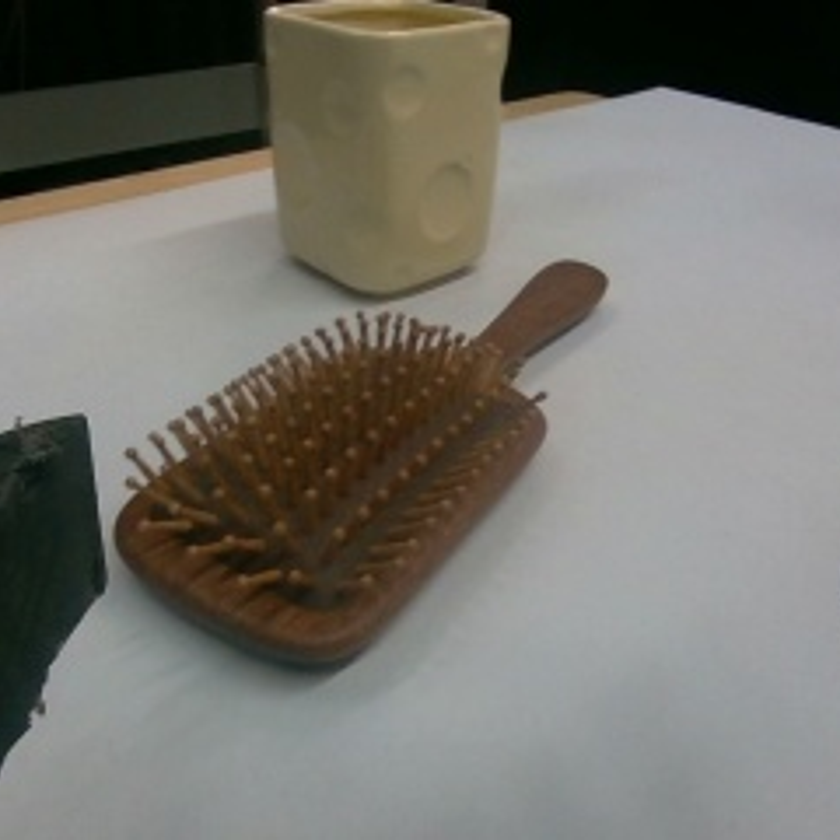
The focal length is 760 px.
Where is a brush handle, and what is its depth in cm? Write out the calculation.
Location: (558, 295)
Endpoints: (522, 289), (564, 331)
Apparent size = √((564 − 522)² + (331 − 289)²) = 59 px
Actual size ≈ 2.5 cm
Depth = focal length × actual size / apparent size = 760 × 2.5 / 59 = 32.2 cm
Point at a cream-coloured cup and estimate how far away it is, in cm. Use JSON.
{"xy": [383, 64], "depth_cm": 27.9}
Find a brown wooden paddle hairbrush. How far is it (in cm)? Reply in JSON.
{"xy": [292, 523], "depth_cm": 18.6}
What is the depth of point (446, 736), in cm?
17.4
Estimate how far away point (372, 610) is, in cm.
18.2
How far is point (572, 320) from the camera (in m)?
0.318
